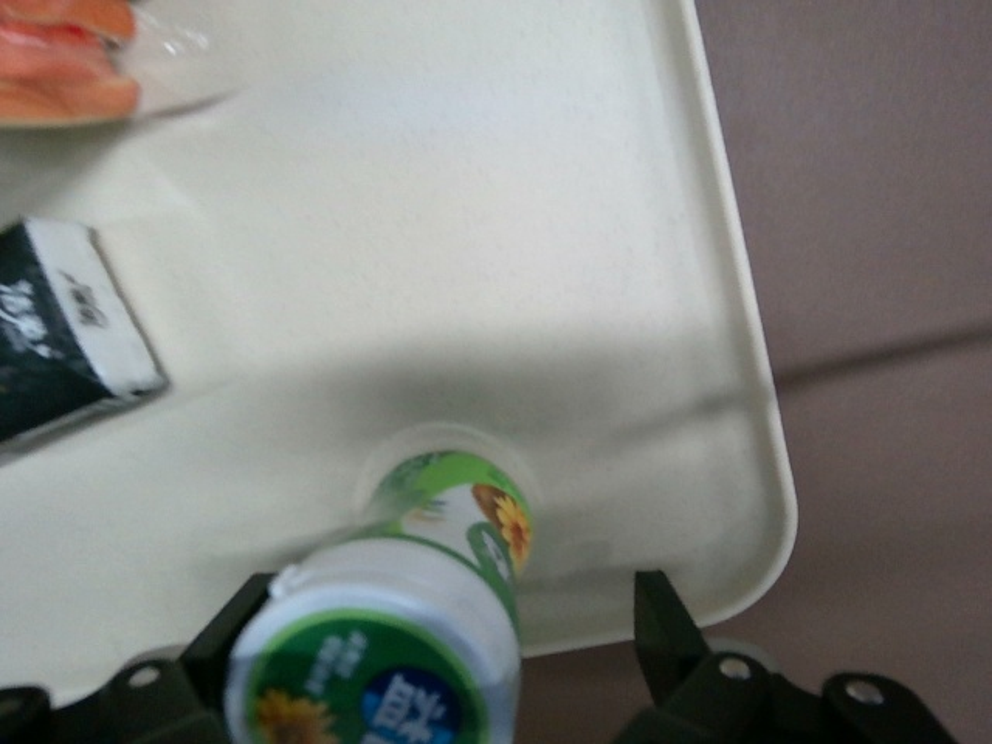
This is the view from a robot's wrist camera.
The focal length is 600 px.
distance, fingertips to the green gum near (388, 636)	6.1 cm
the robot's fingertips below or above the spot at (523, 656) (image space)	above
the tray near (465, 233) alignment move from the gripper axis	0.1 cm left / 9.0 cm up
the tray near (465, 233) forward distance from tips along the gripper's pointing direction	2.8 cm
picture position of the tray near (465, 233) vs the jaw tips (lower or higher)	higher
